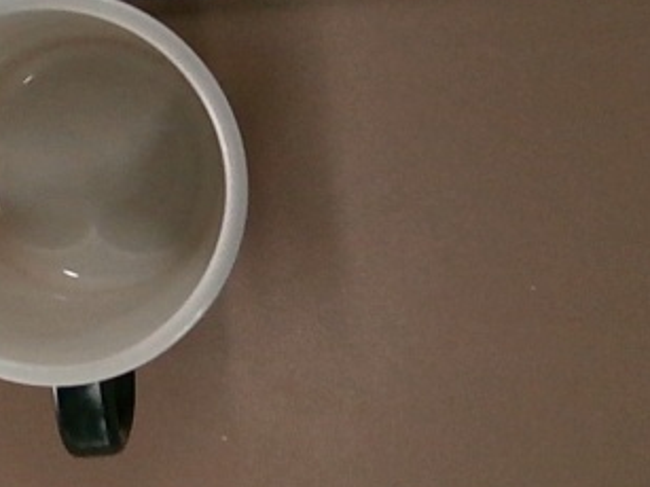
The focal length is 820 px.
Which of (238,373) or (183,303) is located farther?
(238,373)

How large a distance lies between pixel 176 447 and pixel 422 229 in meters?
0.114

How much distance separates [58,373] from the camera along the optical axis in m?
0.195

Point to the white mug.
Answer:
(49, 181)

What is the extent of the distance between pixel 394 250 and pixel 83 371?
12.5cm

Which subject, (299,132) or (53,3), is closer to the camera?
(53,3)

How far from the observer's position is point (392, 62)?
276 millimetres

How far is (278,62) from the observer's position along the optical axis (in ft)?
0.889

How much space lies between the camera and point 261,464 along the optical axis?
29.1 cm

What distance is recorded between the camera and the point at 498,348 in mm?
295

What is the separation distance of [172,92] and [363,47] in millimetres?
65

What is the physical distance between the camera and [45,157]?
0.872 feet

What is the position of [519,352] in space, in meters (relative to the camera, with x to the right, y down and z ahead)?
(0.065, 0.037, 0.296)

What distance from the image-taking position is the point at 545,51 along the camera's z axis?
0.282 m

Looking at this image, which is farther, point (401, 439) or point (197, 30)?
point (401, 439)

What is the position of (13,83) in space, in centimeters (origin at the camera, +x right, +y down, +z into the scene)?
(-10.4, -5.4, 26.1)

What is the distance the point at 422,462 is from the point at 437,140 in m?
0.112

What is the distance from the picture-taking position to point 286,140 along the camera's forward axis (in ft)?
0.903
